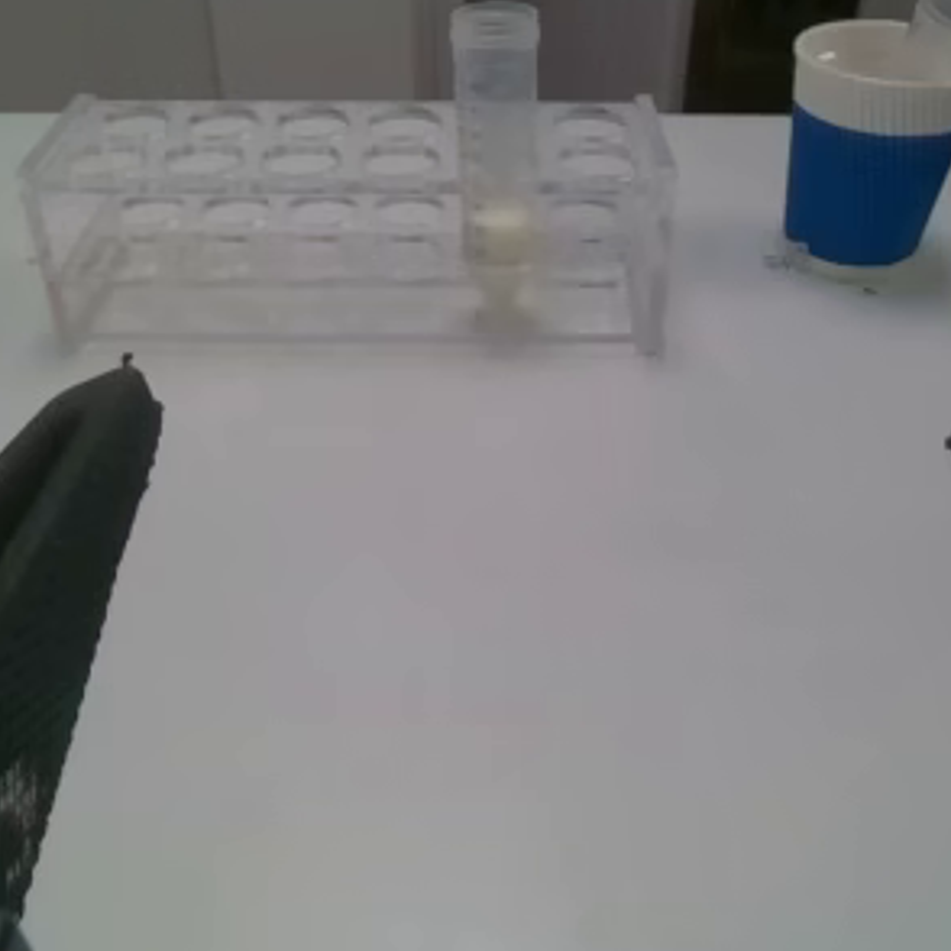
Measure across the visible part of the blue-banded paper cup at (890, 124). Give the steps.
True size ≈ 10.3 cm
Endpoints: (882, 269), (896, 23)
Size in pixels = √((896 - 882)² + (269 - 23)²) = 246 px
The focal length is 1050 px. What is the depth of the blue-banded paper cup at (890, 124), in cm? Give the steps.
Depth = focal length × true size / size in pixels = 1050 × 10.3 / 246 = 44.0 cm
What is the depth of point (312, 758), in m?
0.272
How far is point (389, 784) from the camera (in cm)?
26.6
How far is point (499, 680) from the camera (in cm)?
29.1
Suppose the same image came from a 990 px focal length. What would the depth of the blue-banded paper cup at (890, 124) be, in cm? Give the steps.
Depth = focal length × true size / size in pixels = 990 × 10.3 / 246 = 41.5 cm
